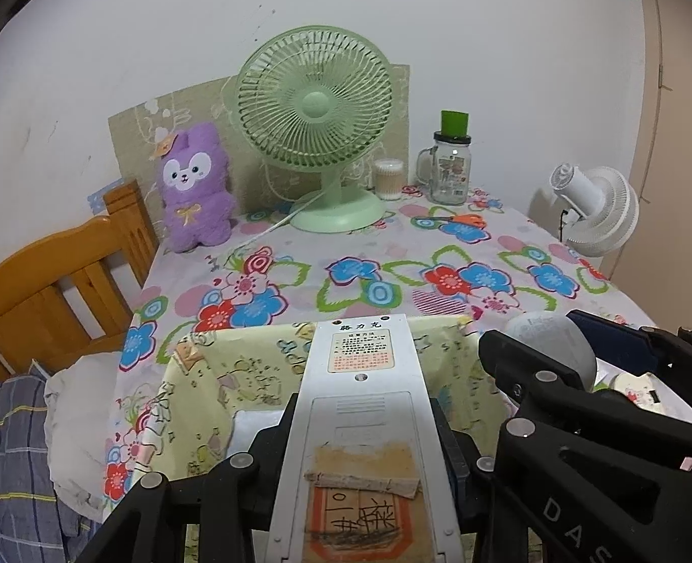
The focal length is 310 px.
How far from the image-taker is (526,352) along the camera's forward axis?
93 mm

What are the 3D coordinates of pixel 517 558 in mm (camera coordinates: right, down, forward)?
(33, 51, 34)

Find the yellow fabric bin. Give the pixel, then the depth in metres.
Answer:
(216, 373), 0.206 metres

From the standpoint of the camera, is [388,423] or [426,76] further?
[426,76]

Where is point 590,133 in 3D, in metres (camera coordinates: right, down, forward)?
(0.798, -0.538, 0.713)

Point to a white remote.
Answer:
(360, 439)

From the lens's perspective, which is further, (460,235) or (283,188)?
(283,188)

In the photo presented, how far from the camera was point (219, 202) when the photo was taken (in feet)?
1.587

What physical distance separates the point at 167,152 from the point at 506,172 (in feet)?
2.617

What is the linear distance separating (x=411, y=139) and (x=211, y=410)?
63.6cm

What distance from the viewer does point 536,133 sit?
0.683 meters

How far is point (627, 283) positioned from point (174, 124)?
1.634m

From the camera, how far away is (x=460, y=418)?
0.558 ft

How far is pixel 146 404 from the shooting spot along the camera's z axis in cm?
25.2

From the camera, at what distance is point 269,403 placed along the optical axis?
0.224m

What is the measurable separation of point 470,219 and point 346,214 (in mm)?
221

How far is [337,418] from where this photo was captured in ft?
0.281

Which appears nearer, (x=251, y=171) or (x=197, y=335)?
(x=197, y=335)

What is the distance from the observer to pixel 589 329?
4.37 inches
